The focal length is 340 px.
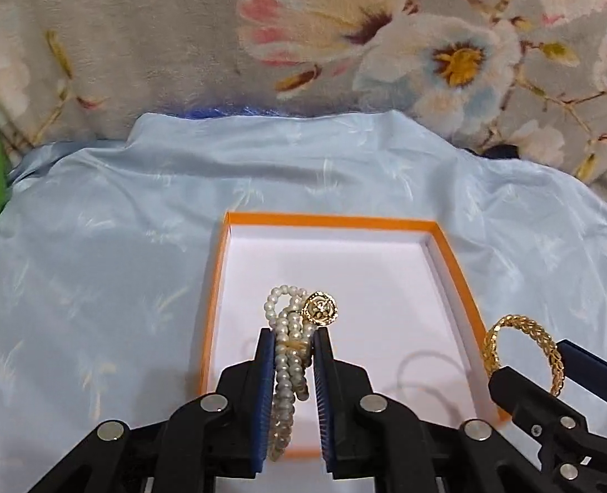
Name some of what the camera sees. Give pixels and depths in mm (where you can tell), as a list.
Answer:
- pearl bracelet [288, 372]
- orange box [454, 266]: 288 mm
- bangle [527, 328]

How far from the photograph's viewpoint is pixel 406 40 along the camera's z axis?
1.063 feet

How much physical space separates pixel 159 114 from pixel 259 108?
122 mm

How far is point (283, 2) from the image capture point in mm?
283

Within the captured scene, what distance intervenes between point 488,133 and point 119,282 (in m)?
0.519

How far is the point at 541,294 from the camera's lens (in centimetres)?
30.8

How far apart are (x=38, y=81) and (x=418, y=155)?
0.482 m

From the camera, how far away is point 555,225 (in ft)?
1.162

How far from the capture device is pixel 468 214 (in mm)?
345

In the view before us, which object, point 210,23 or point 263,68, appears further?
point 263,68

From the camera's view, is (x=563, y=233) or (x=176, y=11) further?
(x=563, y=233)

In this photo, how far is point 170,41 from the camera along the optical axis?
1.000 feet

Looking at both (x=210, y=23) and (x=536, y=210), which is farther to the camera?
(x=536, y=210)

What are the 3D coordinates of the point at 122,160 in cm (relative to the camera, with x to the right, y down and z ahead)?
(-20.8, -9.9, 34.4)

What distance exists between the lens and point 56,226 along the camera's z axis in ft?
0.964

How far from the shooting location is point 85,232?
0.982ft

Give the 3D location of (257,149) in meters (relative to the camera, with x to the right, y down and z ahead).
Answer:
(-0.048, -0.103, 0.351)

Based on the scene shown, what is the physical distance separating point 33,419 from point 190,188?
27.1cm
